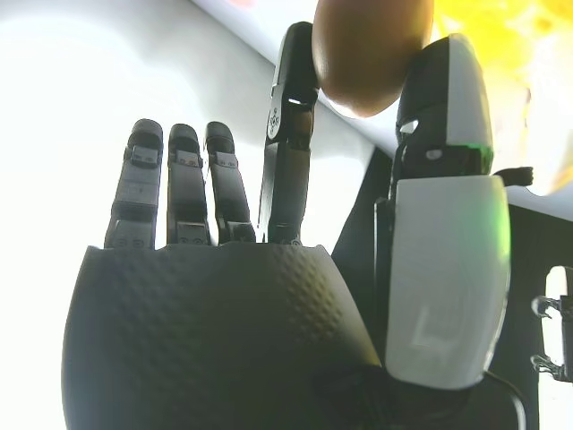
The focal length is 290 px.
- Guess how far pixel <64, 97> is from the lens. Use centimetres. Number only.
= 34.4
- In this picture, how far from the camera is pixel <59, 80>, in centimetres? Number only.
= 33.8
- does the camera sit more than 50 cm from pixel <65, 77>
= no
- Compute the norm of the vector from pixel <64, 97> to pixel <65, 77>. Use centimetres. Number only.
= 2.5
